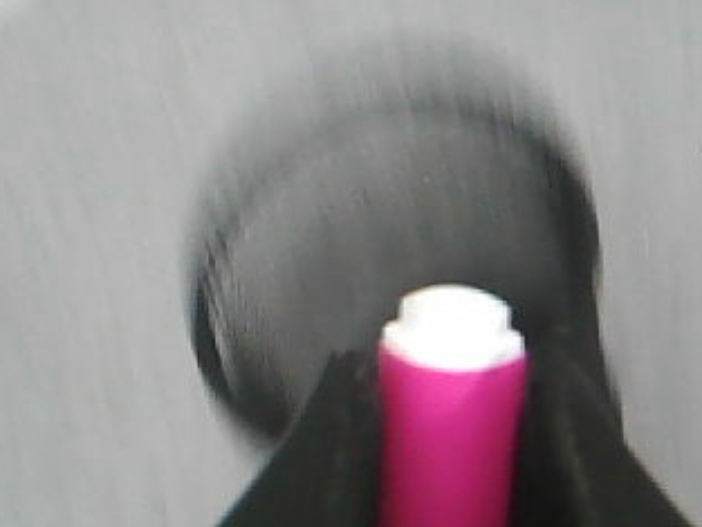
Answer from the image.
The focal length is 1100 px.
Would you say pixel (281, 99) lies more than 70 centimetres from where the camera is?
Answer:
No.
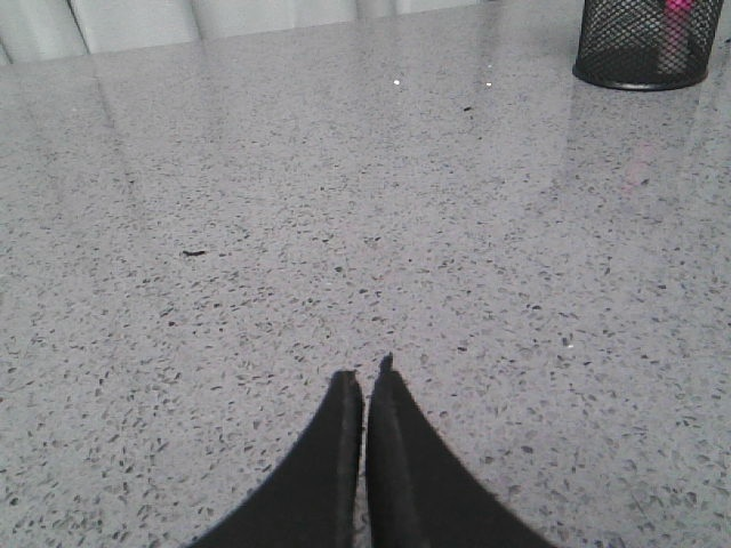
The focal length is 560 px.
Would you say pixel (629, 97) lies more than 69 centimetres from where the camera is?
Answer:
No.
